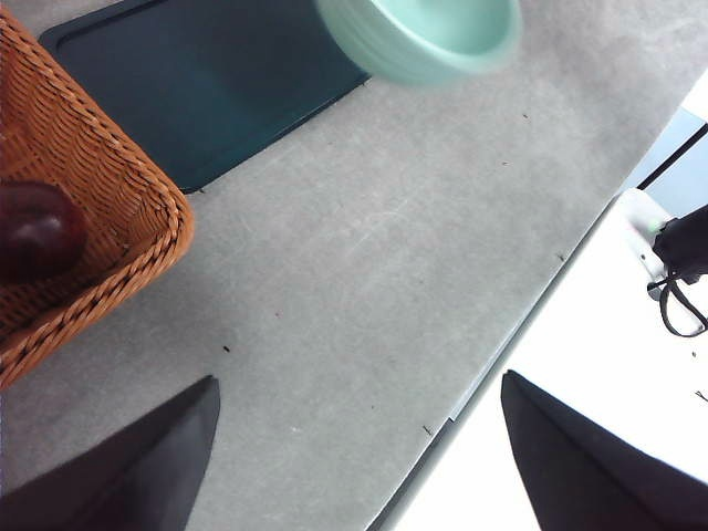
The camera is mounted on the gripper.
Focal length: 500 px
### The spot at (460, 144) — depth? Report lengths in inches. No need to be exact.
It's 19 inches away.

### Let me know the depth of the spot at (459, 198). Report lengths in inches. No need to be exact.
Approximately 18 inches.

### Could you check if the spot at (60, 406) is closer to the camera than 30 inches?
yes

### Give the depth of the spot at (594, 449) relative to the camera. Report lengths in inches. No need to be exact.
Maybe 3 inches.

### What's the z-distance of the spot at (423, 410) from the camera? Report lengths in inches. No need to be exact.
Looks like 15 inches.

